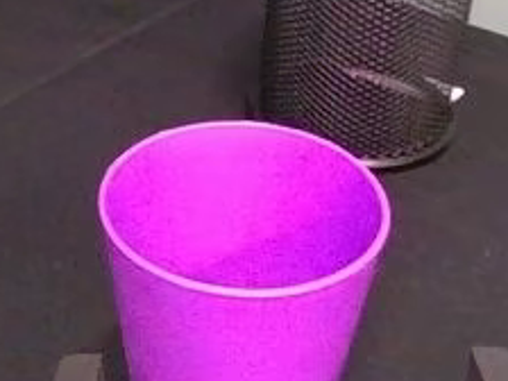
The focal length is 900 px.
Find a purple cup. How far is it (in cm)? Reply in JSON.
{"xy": [246, 227], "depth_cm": 23.5}
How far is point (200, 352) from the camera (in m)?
0.177
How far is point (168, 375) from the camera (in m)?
0.186
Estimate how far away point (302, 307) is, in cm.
16.8
